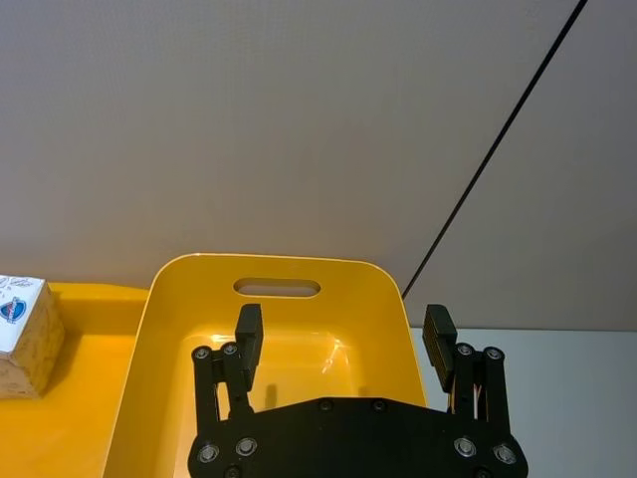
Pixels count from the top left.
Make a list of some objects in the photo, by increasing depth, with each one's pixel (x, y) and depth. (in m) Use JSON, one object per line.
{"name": "yellow plastic bin", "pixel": [66, 432], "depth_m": 0.324}
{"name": "yellow plastic bin", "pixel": [332, 328], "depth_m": 0.417}

